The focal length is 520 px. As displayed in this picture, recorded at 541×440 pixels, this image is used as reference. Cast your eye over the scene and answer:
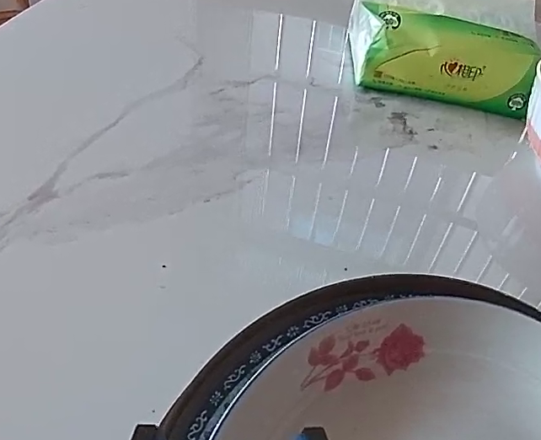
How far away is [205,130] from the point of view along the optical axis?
0.999 ft

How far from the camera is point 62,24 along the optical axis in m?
0.414

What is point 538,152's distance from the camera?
29.3 centimetres

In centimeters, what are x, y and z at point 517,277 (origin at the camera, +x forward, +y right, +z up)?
(24.5, 12.8, -2.6)

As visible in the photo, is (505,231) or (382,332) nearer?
(382,332)

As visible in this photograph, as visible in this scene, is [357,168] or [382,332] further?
[357,168]

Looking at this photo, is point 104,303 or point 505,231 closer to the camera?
point 104,303

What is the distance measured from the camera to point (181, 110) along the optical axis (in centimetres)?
31.9

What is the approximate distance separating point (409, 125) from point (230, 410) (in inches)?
9.59

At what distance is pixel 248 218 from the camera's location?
0.255 metres

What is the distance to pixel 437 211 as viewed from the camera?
27.3 centimetres

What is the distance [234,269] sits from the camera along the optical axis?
233mm

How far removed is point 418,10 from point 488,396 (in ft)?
0.854

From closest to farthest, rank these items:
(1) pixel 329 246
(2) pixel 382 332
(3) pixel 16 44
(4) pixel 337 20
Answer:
(2) pixel 382 332
(1) pixel 329 246
(3) pixel 16 44
(4) pixel 337 20

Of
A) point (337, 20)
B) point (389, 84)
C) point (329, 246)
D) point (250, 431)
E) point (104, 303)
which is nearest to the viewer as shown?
point (250, 431)

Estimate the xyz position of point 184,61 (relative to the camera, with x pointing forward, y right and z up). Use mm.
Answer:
(365, -60, 118)

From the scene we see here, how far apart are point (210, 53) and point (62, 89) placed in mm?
112

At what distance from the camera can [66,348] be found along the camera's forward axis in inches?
7.72

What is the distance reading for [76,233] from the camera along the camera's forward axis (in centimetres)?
24.0

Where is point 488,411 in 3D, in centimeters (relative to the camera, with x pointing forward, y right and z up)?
(17.0, 8.3, -6.8)

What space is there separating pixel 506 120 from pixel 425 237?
0.528 feet

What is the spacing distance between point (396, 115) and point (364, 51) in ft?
0.162

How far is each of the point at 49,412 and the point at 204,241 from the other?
10.6 cm
